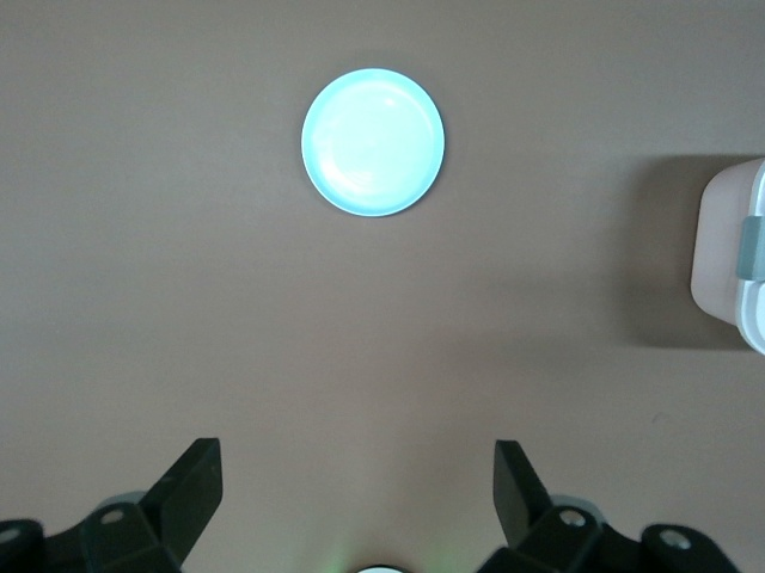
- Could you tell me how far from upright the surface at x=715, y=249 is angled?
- 8 degrees.
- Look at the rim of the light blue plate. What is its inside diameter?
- 17 cm.
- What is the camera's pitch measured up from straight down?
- 9 degrees.
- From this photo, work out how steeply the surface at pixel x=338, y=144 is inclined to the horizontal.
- 1 degree.
